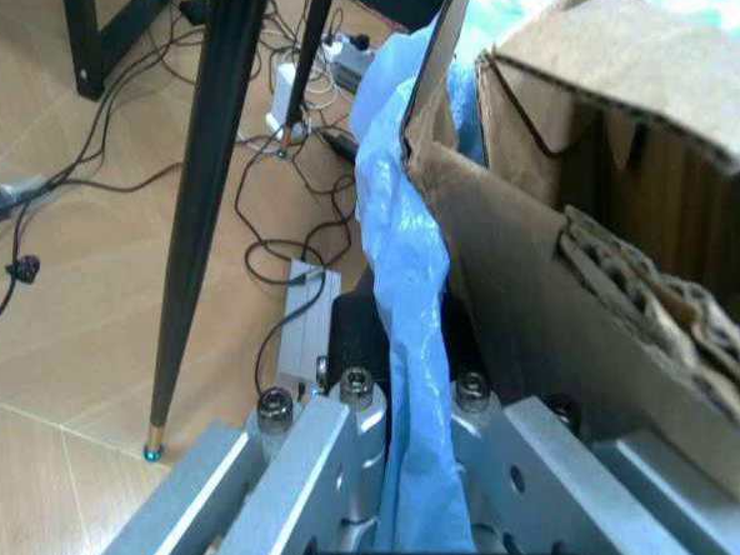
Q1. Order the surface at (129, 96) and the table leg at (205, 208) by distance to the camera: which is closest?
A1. That would be the table leg at (205, 208).

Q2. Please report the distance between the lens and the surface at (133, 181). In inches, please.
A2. About 39.5 inches from the camera.

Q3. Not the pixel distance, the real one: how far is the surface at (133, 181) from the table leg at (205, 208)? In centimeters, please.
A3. Roughly 72.0 centimeters in a straight line.

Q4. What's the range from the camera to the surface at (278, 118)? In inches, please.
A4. It's about 49.6 inches away.

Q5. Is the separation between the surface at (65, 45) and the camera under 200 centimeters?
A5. yes

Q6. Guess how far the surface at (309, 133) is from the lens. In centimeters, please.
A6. Roughly 132.8 centimeters from the viewpoint.

